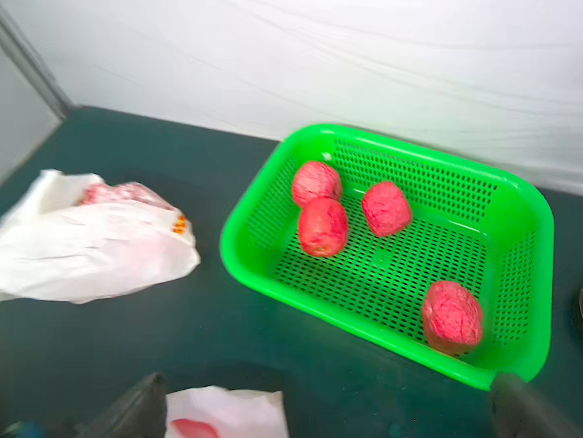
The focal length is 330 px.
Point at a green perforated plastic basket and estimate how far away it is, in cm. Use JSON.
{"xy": [531, 234], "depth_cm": 42.5}
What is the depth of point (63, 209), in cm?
43.5
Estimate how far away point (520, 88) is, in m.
0.456
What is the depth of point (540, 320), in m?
0.344
